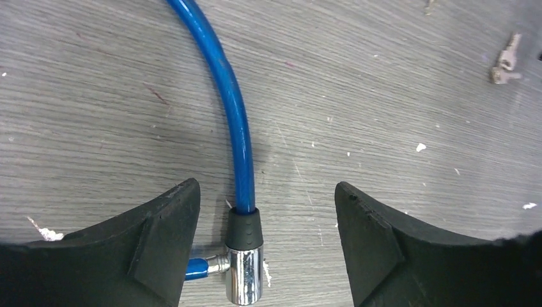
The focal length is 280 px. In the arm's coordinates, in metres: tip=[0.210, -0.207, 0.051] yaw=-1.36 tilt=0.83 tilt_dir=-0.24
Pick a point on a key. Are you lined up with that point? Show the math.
Key: at (507, 57)
Where the gripper would land if it went straight down: (250, 179)
Gap right in the picture ≈ 0.275 m
Gap up in the picture ≈ 0.097 m
Picture right, in the arm's axes = (cos(yaw), sin(yaw)) = (cos(-1.36), sin(-1.36)) = (0.209, -0.978)
Picture up, in the arm's axes = (-sin(yaw), cos(yaw)) = (0.978, 0.209)
Move = gap right · picture right + gap up · picture up = 0.275 · (0.209, -0.978) + 0.097 · (0.978, 0.209) = (0.152, -0.249) m
Goal = tip + move = (0.210, -0.207) + (0.152, -0.249) = (0.362, -0.456) m
Distance to move = √(0.152² + (-0.249)²) = 0.292 m
Lined up (within 0.02 m)? 0.292 ≥ 0.02, so no
